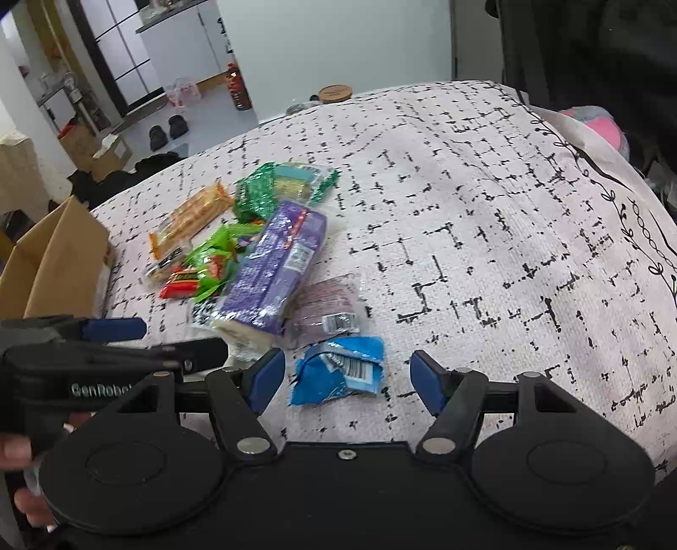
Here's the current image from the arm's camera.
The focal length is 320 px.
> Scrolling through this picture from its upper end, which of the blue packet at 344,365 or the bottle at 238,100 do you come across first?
The bottle
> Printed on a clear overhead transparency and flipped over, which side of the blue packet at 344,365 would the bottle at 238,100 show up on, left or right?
Right
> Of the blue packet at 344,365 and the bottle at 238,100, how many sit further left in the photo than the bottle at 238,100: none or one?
None
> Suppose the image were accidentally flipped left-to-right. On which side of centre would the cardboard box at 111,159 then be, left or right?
Right
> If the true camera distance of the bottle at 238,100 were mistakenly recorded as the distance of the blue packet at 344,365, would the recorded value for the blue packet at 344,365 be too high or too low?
Too high
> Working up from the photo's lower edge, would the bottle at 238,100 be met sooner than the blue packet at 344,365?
No
